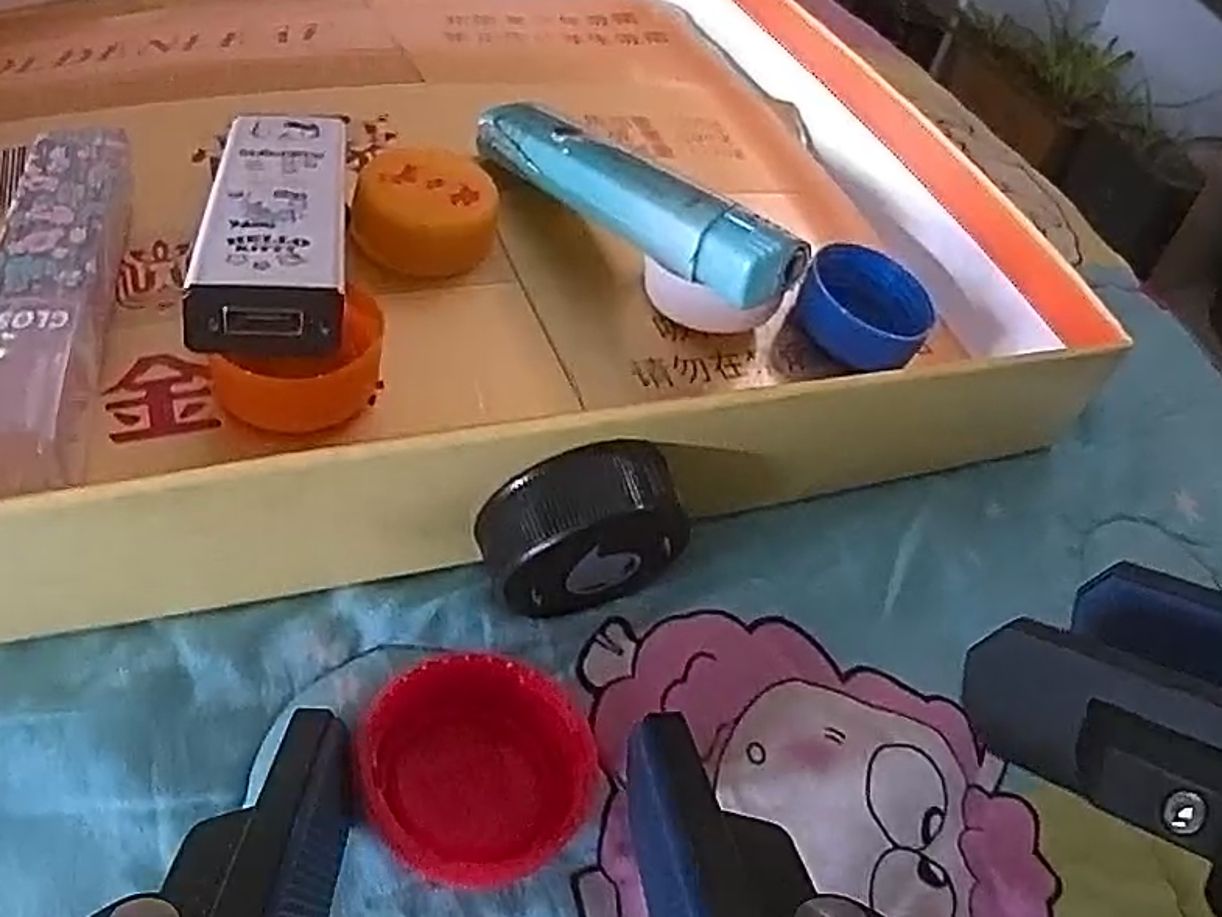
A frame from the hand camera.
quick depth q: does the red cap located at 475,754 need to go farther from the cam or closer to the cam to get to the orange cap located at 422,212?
Farther.
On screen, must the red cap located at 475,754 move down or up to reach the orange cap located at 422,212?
Up.
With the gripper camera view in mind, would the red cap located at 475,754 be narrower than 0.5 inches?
No.
